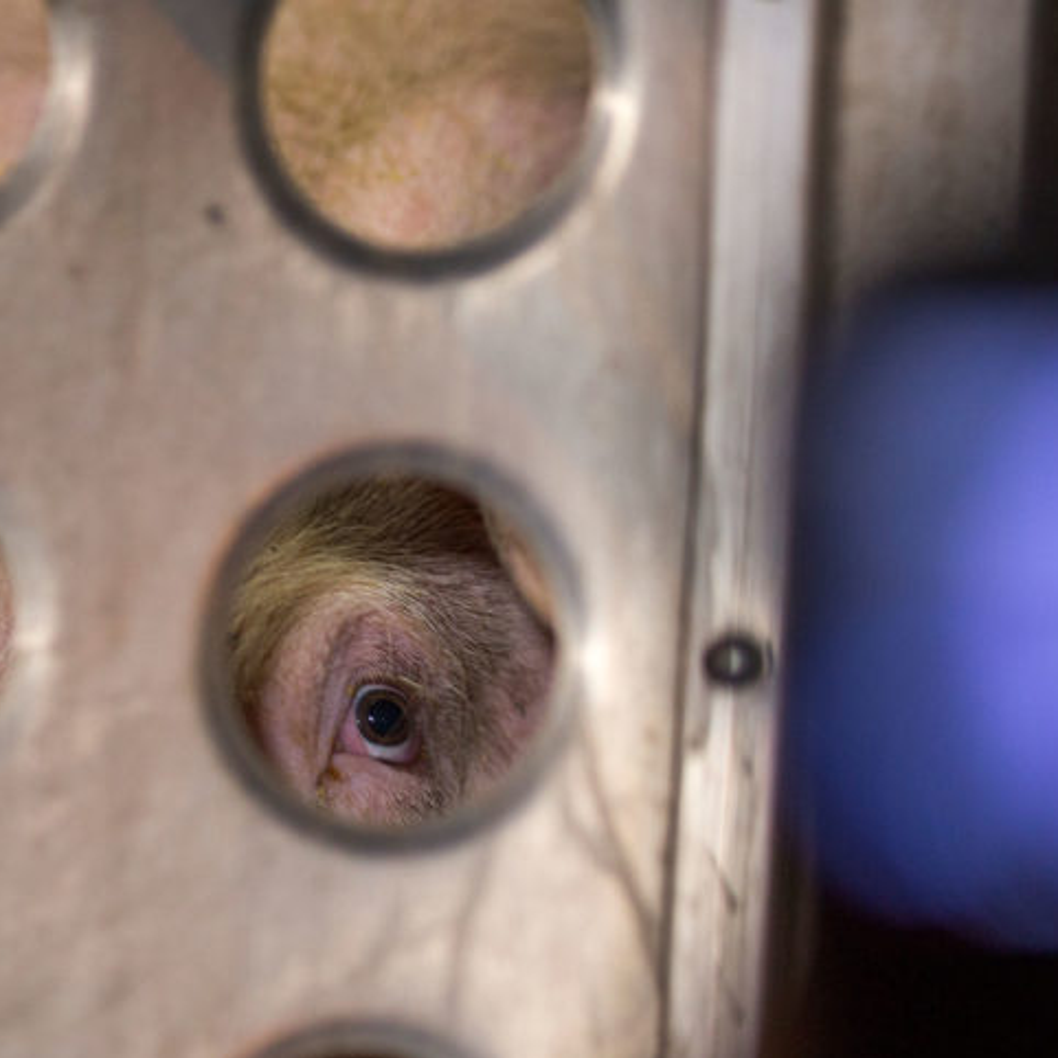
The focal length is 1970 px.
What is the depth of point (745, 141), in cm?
20.3
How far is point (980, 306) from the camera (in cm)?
20.5
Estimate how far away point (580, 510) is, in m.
0.203
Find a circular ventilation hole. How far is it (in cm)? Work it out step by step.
Pixel: (385, 646)
Edges: (367, 470), (404, 826)
Apparent size = √((404 - 367)² + (826 - 470)²) = 358 px
Real size ≈ 7.8 cm
Distance from the camera = focal length × real size / apparent size = 1970 × 7.8 / 358 = 42.9 cm
